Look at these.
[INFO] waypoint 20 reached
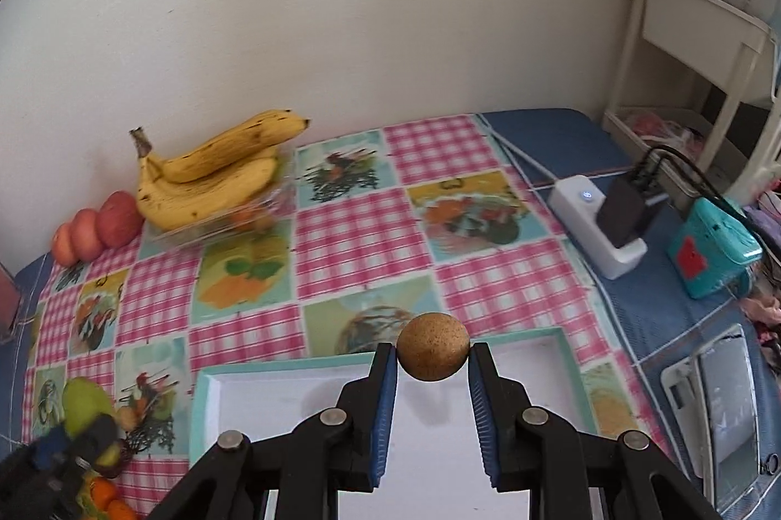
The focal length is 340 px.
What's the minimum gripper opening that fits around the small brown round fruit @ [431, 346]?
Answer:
2.7 cm
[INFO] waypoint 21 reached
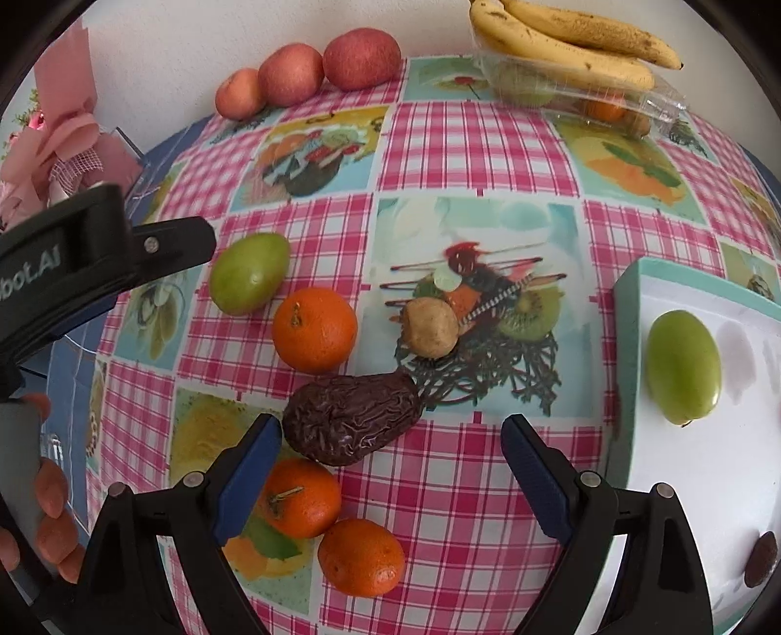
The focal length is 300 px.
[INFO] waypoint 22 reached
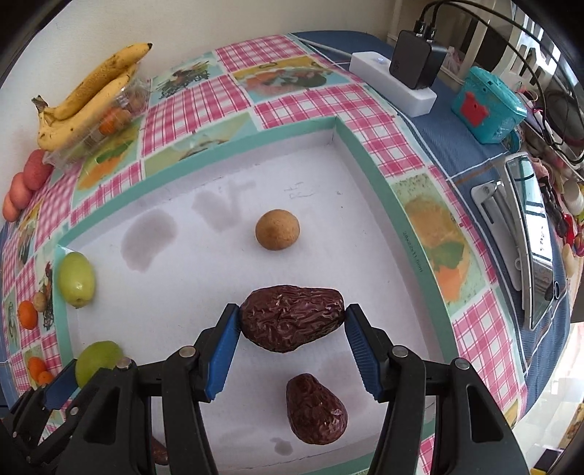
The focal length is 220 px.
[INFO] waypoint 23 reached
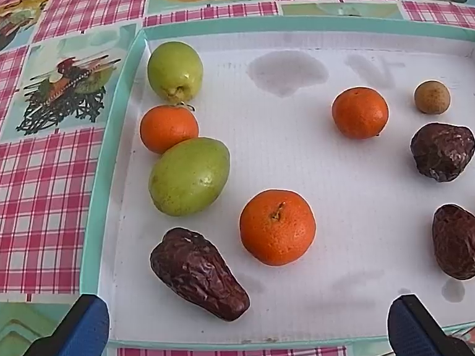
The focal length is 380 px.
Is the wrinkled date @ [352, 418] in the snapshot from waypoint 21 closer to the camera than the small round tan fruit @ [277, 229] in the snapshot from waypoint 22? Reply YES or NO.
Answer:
YES
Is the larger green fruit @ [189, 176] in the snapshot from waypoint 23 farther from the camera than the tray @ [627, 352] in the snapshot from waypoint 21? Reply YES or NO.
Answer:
YES
